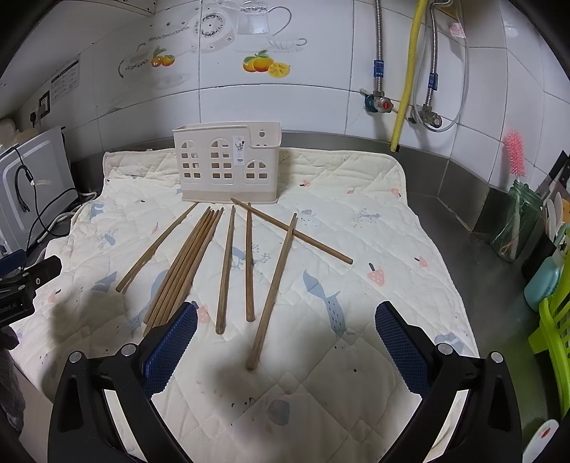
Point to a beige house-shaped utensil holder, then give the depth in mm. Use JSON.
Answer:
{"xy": [228, 164], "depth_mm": 350}

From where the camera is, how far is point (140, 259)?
10.35 inches

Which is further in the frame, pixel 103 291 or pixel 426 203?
pixel 426 203

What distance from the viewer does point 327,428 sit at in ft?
0.411

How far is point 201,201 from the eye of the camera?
1.299ft

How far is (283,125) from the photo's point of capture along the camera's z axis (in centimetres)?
43.7

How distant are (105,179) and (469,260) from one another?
866mm

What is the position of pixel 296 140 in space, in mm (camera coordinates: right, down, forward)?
(27, -218, 437)

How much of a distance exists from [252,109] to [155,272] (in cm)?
38.2

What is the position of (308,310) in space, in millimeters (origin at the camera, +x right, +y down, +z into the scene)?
(25, 72, 222)

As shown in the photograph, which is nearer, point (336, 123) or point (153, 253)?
point (153, 253)

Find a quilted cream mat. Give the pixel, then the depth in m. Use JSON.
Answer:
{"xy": [356, 249], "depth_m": 0.302}

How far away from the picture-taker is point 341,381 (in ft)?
0.522

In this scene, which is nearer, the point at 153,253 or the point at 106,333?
the point at 106,333

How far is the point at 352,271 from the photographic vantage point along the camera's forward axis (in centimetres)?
26.8

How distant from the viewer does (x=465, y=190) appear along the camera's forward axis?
39.1 centimetres

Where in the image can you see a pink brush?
[517, 221]

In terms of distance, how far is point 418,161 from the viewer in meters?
0.450

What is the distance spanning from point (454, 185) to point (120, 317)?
717 millimetres

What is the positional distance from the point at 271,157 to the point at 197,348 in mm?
303
